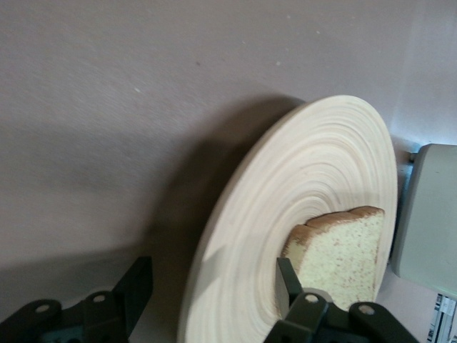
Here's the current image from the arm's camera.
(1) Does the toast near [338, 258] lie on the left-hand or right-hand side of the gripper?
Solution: right
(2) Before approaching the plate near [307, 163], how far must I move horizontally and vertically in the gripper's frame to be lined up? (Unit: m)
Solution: 0.071 m to the right and 0.065 m up
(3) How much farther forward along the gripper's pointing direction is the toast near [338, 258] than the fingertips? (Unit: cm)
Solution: about 9.7 cm
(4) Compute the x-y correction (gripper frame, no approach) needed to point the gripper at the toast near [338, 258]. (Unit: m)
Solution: 0.113 m to the right and 0.026 m down
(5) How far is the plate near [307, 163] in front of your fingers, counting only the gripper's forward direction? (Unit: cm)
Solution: about 6.3 cm
